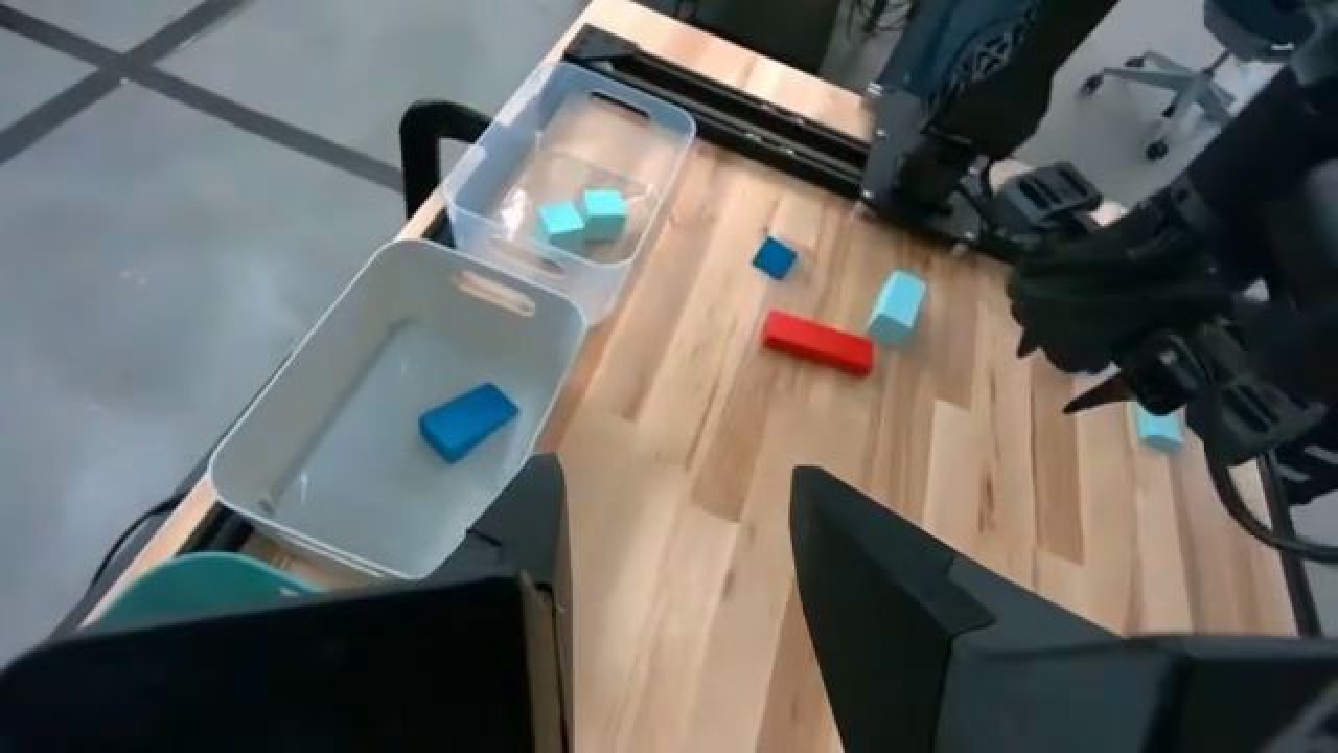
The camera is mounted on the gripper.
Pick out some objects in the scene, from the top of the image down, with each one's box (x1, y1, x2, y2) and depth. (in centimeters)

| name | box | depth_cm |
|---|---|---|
| clear plastic bin | [443, 63, 696, 324] | 62.5 |
| small blue cube | [583, 190, 627, 243] | 54.4 |
| small blue cube | [537, 203, 585, 253] | 52.7 |
| small blue cube | [753, 236, 797, 280] | 59.1 |
| gray plastic bin | [209, 241, 585, 577] | 41.5 |
| light blue block | [866, 270, 926, 347] | 56.2 |
| red block | [763, 312, 874, 376] | 54.5 |
| blue rectangular block | [418, 383, 518, 462] | 42.9 |

